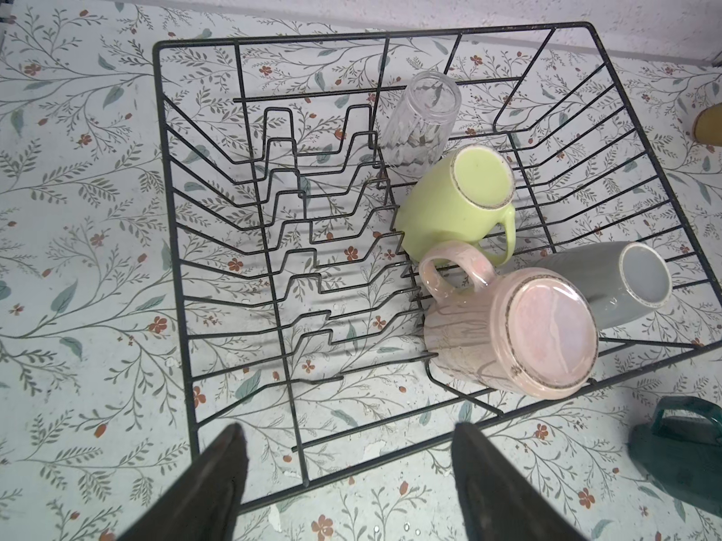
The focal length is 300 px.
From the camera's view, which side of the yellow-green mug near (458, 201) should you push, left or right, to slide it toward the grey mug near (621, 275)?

left

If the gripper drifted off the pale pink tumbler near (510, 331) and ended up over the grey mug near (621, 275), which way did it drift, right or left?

right

